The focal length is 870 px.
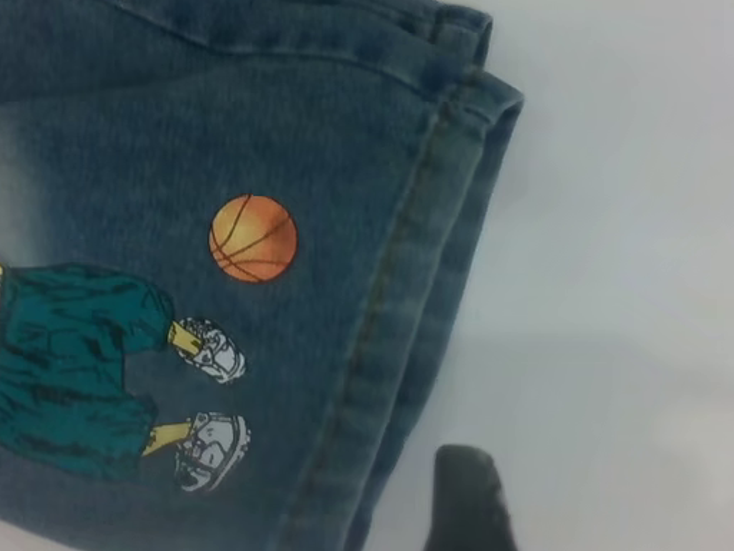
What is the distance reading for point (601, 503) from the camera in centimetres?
29.4

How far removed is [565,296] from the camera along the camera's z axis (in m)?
0.30

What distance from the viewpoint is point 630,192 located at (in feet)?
1.02

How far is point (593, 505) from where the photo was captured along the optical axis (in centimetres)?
29.4

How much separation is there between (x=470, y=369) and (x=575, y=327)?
0.04m

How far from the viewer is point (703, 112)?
31.9 centimetres

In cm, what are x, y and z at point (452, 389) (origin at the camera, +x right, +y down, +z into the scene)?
(2.9, 3.9, 29.6)

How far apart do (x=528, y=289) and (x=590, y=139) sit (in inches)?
2.34

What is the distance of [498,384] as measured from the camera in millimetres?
298

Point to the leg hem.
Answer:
[388, 351]

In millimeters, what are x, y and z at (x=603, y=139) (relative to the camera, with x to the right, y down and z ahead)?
(84, -49, 315)

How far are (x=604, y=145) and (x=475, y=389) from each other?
9.9cm

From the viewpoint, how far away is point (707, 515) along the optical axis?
0.30 meters

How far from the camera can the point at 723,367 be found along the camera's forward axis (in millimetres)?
305

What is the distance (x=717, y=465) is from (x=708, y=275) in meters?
0.07
